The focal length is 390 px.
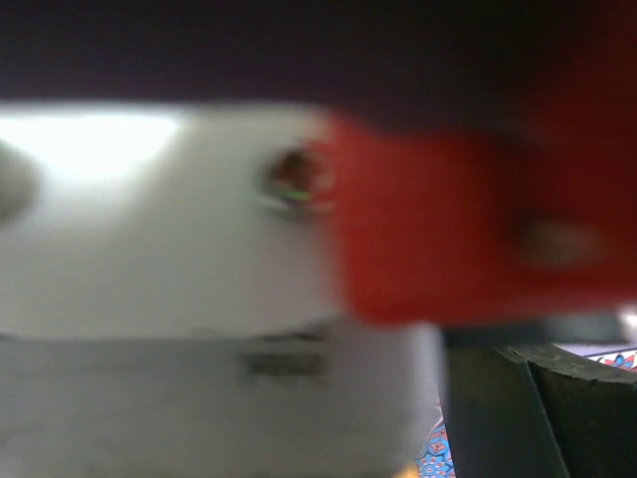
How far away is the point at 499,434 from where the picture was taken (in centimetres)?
6.1

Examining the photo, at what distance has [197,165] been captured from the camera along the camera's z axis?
0.135ft

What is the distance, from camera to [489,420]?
6.2 centimetres

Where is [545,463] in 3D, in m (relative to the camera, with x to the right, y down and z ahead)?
(0.028, 0.029, 0.050)

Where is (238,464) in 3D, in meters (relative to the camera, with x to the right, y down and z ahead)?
(-0.009, 0.024, 0.041)

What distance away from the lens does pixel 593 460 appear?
0.139 ft

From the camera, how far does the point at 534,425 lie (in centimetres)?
5.3

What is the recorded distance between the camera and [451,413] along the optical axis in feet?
0.268

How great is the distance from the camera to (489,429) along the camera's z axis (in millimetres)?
63

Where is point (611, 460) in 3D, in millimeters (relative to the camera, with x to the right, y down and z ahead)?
(28, 22, 38)

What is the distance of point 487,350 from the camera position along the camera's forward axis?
0.081 m

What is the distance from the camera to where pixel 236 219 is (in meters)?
0.041
